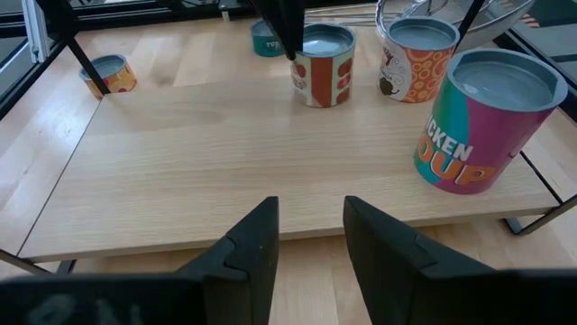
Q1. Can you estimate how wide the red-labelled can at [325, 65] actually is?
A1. 5.6 centimetres

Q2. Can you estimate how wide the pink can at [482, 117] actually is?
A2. 6.8 centimetres

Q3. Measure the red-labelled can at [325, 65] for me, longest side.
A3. 8.0 centimetres

